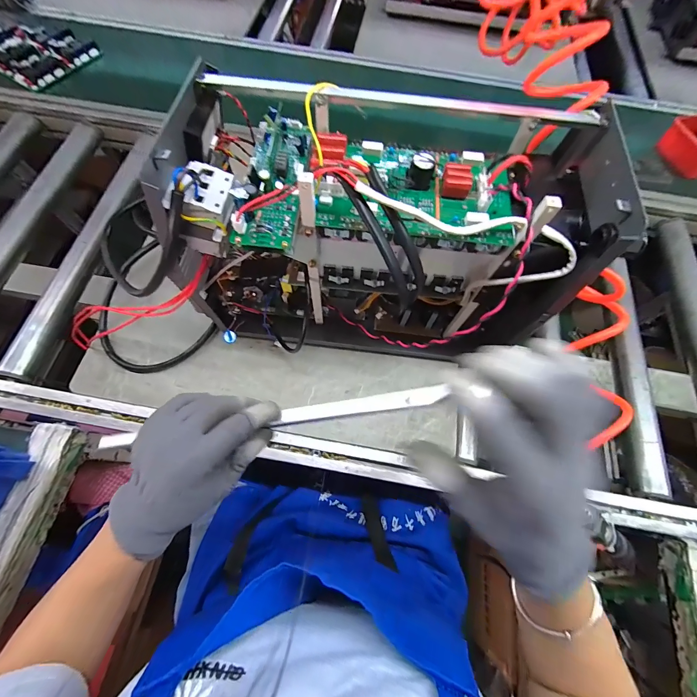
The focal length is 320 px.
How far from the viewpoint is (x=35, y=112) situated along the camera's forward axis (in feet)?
2.485

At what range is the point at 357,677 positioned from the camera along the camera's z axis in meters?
0.203

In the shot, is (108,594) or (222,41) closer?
(108,594)

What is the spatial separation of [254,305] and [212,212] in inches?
8.92

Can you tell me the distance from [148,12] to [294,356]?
1.294 meters

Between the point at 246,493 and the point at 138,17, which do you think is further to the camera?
the point at 138,17

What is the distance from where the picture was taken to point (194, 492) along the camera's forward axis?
9.73 inches

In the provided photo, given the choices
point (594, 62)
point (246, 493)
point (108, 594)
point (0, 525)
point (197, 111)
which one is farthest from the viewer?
point (594, 62)

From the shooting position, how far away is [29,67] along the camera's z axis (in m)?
0.740

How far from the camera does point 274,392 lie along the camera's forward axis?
503 mm

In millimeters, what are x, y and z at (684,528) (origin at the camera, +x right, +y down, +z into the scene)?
(476, 255, 454)

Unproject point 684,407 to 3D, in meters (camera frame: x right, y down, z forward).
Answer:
(0.751, 0.133, 0.717)

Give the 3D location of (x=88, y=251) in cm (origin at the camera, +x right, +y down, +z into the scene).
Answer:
(-49.9, -18.6, 61.5)

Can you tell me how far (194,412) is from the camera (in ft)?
0.837

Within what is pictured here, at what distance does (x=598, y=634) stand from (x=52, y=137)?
1.313 meters

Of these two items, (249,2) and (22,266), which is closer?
(22,266)

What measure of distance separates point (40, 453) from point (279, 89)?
0.548 m

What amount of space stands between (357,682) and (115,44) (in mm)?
1284

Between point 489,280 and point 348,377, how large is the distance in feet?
0.825

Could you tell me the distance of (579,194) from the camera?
0.354 metres

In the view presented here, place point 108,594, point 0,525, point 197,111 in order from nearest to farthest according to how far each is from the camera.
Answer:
point 108,594 → point 197,111 → point 0,525

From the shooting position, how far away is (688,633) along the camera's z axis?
0.405 meters

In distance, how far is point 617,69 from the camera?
35.83 inches
